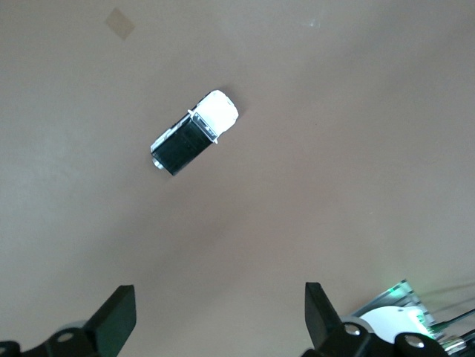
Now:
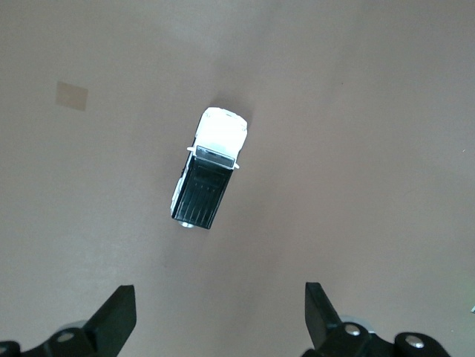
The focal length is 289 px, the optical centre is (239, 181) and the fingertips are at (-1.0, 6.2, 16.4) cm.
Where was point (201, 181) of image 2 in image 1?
[186, 138]
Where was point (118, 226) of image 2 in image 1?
[100, 140]
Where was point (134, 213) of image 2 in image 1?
[119, 136]
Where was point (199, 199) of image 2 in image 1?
[178, 150]
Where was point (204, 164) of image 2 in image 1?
[194, 128]
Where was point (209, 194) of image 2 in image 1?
[187, 150]
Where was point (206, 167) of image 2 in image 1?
[195, 131]
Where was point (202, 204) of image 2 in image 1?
[178, 155]
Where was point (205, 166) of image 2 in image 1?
[194, 129]
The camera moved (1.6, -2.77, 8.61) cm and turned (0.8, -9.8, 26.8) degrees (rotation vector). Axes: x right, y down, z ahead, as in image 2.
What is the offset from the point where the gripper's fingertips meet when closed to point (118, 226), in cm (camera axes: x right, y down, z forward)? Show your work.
In image 1: (100, 140)
Lens distortion: small
With the camera's turn undone = (100, 140) rotated by (-0.8, 9.8, -26.8) degrees = (153, 198)
Shift in x = 153 - 118 = 35 px
Pixels from centre = 153 - 239 = -86 px
Depth = (focal length * move right - pixels from centre * move ahead) / shift = (289 * 1.6 - (-86) * 8.61) / 35 = (462.4 - (-740.46)) / 35 = 1202.86 / 35 = 34.4 cm
Right of the camera = (x - centre x) * depth / focal length = (118 - 239) * 34.4 / 289 = -14.4 cm
Down from the camera = (y - centre y) * depth / focal length = (226 - 181) * 34.4 / 289 = 5.4 cm
From the fingertips = (right, down, depth) - fingertips = (-14.4, 5.4, 34.4) - (-1.0, 6.2, 16.4) = (-13.4, -0.8, 18.0) cm
If I closed now, would that point be between the fingertips? no
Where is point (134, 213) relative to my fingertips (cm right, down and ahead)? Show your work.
In image 1: (119, 136)
Lens distortion: small
With the camera's turn undone = (119, 136) rotated by (-0.8, 9.8, -26.8) degrees = (166, 187)
Shift in x = 166 - 134 = 32 px
Pixels from centre = 166 - 239 = -73 px
Depth = (focal length * move right - pixels from centre * move ahead) / shift = (289 * 1.6 - (-73) * 8.61) / 32 = (462.4 - (-628.53)) / 32 = 1090.93 / 32 = 34.1 cm
Right of the camera = (x - centre x) * depth / focal length = (134 - 239) * 34.1 / 289 = -12.4 cm
Down from the camera = (y - centre y) * depth / focal length = (213 - 181) * 34.1 / 289 = 3.8 cm
From the fingertips = (right, down, depth) - fingertips = (-12.4, 3.8, 34.1) - (-1.0, 6.2, 16.4) = (-11.4, -2.4, 17.7) cm
If I closed now, would that point be between the fingertips? no
